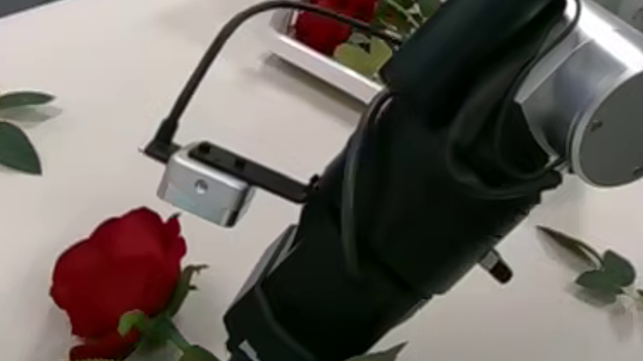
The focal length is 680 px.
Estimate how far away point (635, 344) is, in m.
0.601
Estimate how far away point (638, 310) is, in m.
0.648
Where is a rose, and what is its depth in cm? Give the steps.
Location: (138, 260)
Endpoints: (58, 304), (178, 269)
Size in pixels = sqrt((178 - 58)^2 + (304 - 269)^2) = 125 px
Actual size: about 6.4 cm
Depth = focal length * actual size / size in pixels = 680 * 6.4 / 125 = 34.8 cm
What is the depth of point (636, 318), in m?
0.636
